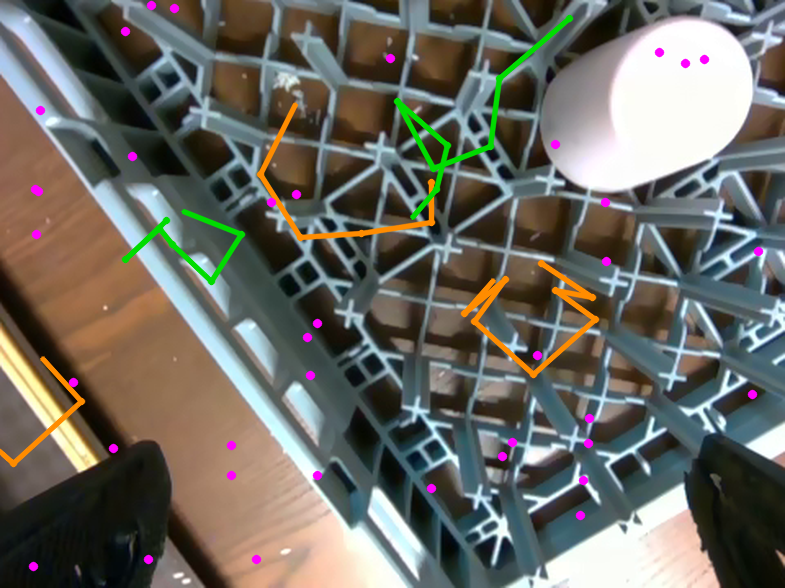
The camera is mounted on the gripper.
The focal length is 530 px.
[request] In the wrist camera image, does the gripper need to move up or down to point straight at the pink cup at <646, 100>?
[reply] up
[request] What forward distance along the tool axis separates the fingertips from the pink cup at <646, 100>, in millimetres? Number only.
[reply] 150
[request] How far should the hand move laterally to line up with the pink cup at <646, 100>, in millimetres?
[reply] 89 right
